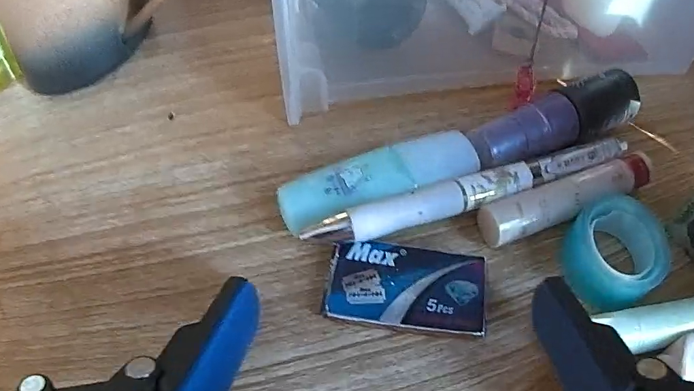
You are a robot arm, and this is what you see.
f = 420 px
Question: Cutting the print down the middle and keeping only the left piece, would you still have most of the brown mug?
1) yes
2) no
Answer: 1

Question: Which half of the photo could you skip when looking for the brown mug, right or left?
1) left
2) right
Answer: 2

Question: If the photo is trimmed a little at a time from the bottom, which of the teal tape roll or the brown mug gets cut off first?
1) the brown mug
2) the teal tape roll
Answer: 2

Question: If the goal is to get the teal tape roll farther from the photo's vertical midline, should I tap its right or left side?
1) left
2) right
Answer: 1

